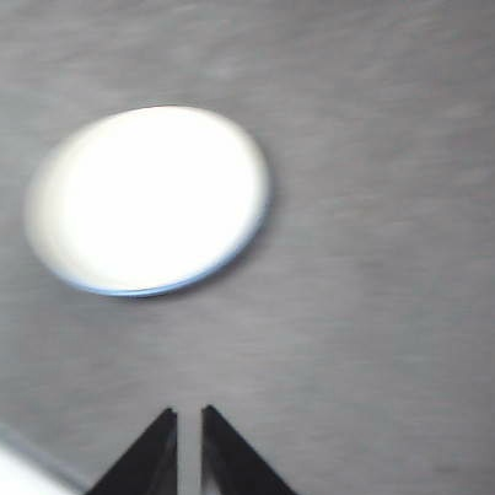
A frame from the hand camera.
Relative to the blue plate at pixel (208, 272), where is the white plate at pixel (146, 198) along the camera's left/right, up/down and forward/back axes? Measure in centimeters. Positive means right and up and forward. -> -5.5, 7.1, 5.6
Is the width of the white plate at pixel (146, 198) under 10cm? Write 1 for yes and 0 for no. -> 0
